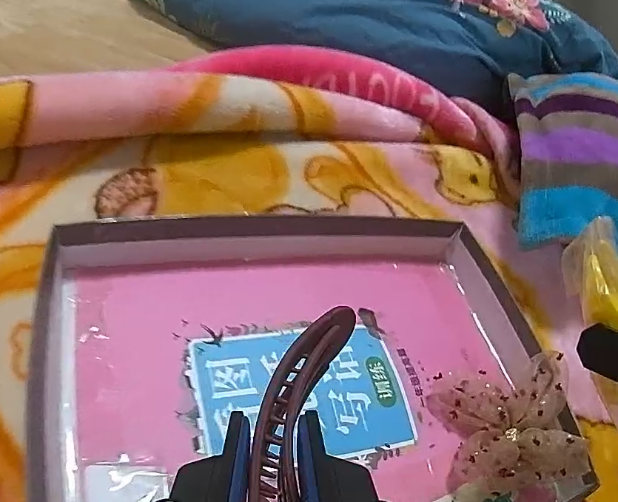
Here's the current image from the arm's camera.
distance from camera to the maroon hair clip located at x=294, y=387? It's roughly 11 centimeters from the lens.
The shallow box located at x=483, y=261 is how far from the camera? It's roughly 34 centimeters from the lens.
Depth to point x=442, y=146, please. About 48 centimeters.
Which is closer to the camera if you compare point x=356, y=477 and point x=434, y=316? Point x=356, y=477 is the nearer one.
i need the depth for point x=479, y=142 Its depth is about 50 centimeters.
